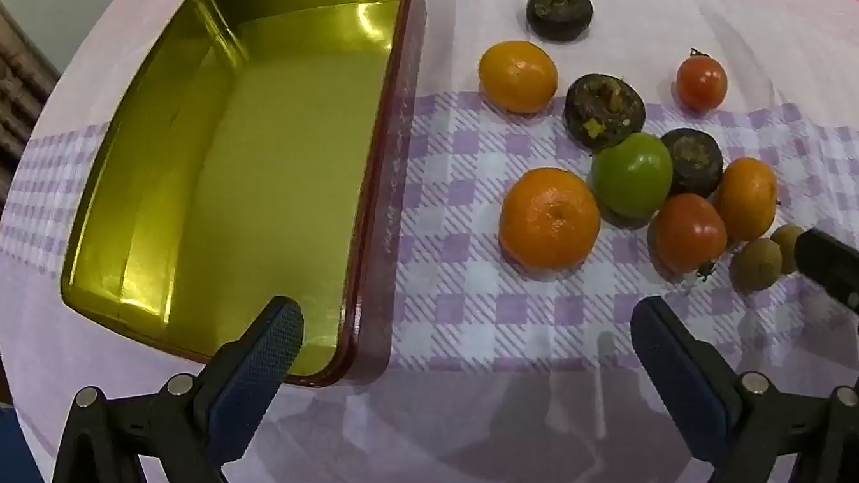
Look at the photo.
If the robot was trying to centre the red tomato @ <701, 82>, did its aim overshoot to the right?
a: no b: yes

a

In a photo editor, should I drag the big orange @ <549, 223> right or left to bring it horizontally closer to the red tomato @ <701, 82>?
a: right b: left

a

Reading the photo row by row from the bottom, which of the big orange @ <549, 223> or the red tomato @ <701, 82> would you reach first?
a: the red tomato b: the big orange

b

